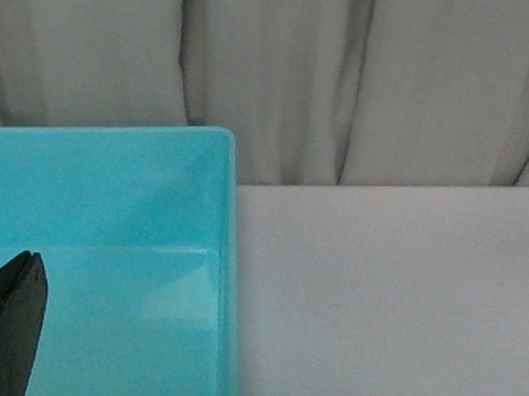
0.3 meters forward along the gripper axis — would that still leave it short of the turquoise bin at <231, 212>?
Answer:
Nope.
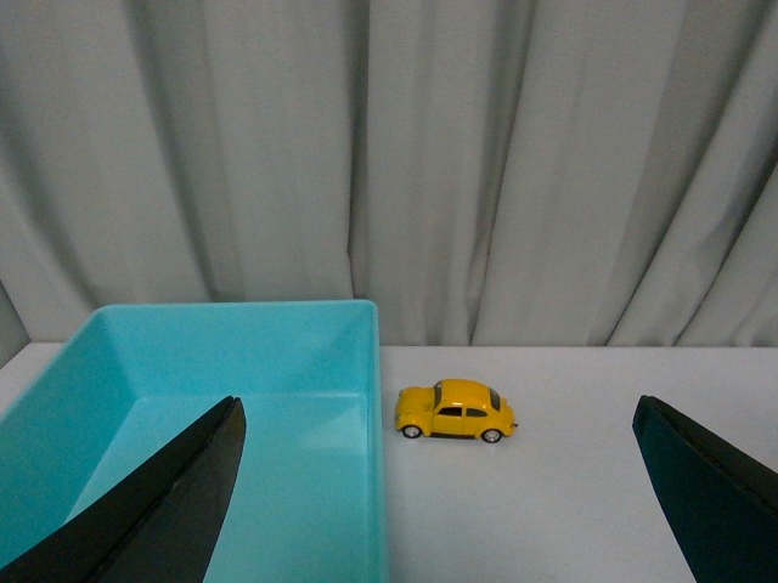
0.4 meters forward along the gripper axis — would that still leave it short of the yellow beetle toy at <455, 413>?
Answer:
Nope.
